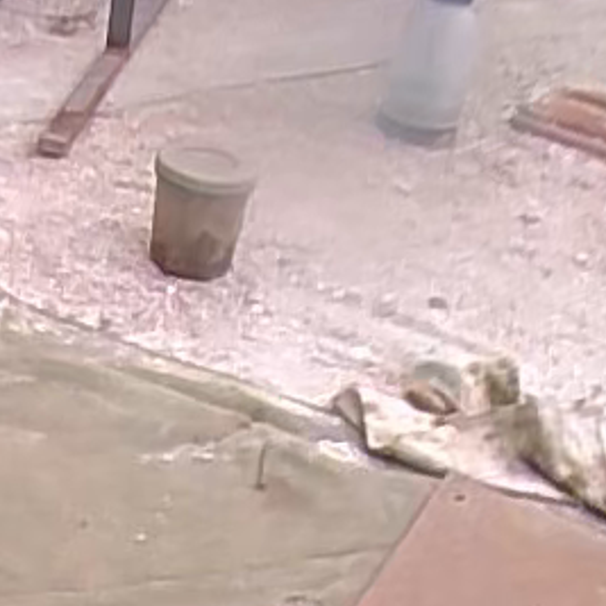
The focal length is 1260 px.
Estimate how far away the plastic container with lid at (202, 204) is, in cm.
151.7
